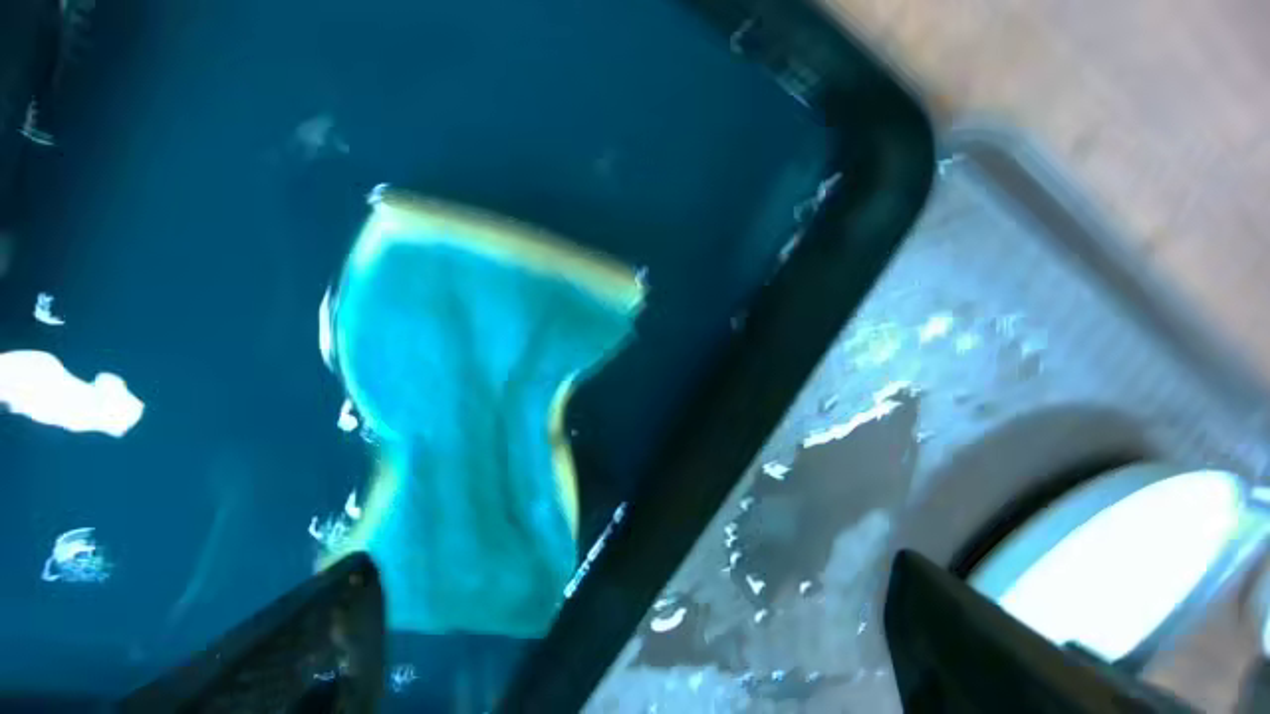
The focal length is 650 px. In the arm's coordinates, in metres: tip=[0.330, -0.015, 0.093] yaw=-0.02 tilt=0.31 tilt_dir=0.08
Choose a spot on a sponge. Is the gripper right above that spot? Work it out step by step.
Sponge: at (467, 457)
Where the gripper would land: (540, 376)
Offset right in the picture ≈ -0.020 m
Offset up in the picture ≈ -0.020 m
Picture right, in the arm's axes = (cos(yaw), sin(yaw)) = (cos(-0.02), sin(-0.02)) = (1.000, -0.020)
Picture up, in the arm's axes = (-sin(yaw), cos(yaw)) = (0.020, 1.000)
Move = offset right * picture right + offset up * picture up = -0.020 * (1.000, -0.020) + (-0.020) * (0.020, 1.000) = (-0.020, -0.020) m
Target = tip + move = (0.330, -0.015) + (-0.020, -0.020) = (0.310, -0.035) m
Distance to move = sqrt((-0.020)^2 + (-0.020)^2) = 0.028 m
Lined up (within 0.02 m)? 0.028 >= 0.02, so no
